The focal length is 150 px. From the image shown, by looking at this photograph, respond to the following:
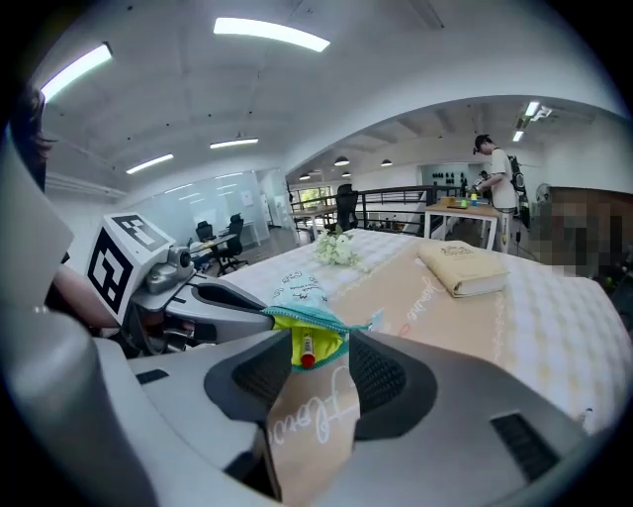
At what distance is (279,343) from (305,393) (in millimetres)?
135

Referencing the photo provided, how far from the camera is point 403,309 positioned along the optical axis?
0.845 ft

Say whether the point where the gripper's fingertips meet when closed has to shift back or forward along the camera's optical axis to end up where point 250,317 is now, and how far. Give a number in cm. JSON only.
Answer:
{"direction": "forward", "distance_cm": 2.5}

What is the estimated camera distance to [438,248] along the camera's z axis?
369 mm

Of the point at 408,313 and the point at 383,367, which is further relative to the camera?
the point at 408,313

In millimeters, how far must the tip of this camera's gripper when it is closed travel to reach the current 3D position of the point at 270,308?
65

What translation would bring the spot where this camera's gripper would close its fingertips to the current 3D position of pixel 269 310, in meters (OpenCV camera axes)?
(-0.047, 0.004, 0.044)

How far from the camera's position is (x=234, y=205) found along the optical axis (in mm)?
4428

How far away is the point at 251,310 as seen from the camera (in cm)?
14.2

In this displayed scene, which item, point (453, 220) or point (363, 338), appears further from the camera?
point (453, 220)

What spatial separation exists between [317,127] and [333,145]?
0.690 meters

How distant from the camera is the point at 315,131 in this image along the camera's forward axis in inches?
124.72

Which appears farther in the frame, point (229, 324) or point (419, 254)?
point (419, 254)

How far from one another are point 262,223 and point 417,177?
217.35 inches

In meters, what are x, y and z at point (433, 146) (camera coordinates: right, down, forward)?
(3.543, -3.456, 3.322)

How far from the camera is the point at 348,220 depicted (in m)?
2.631

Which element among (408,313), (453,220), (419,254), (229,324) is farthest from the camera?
(453,220)

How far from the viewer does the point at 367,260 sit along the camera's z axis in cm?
47.7

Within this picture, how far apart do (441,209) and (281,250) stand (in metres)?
3.354

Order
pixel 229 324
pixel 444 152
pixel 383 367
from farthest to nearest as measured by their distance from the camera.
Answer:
pixel 444 152 → pixel 229 324 → pixel 383 367

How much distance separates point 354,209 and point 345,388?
275.2 centimetres

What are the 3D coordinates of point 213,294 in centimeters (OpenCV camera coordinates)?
(-12.7, 4.5, 15.4)

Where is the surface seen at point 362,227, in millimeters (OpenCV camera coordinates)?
(972, -679, 3286)

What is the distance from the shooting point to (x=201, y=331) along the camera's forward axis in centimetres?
10.1

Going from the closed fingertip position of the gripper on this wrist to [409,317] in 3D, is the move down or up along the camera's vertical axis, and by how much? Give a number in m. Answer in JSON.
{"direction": "down", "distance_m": 0.055}

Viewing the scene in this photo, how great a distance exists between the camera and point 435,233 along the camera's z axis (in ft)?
7.675

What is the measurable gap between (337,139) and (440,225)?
2.820m
